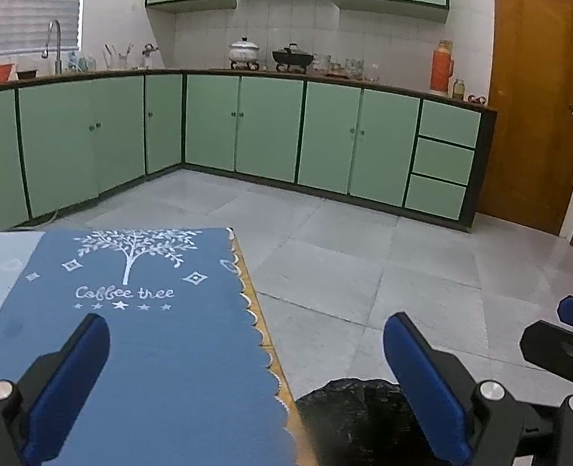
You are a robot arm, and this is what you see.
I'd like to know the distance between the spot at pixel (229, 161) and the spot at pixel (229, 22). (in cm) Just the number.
129
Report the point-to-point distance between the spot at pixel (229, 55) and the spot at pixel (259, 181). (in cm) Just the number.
100
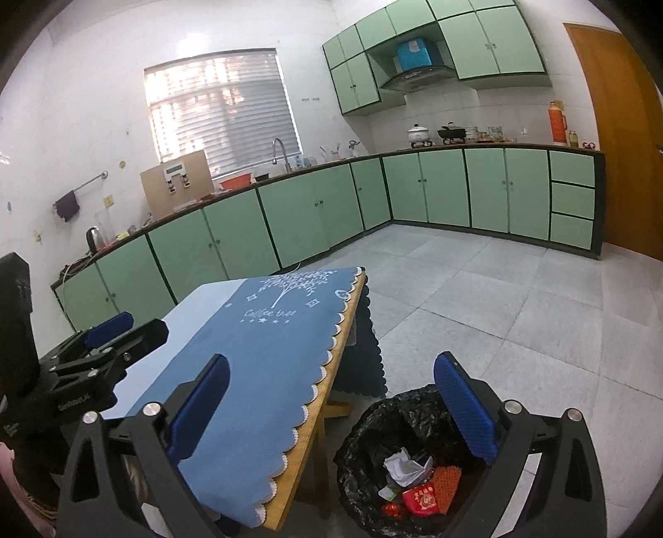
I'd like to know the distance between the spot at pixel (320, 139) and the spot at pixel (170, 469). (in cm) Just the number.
299
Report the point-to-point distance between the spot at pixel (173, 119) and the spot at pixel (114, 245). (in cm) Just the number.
129
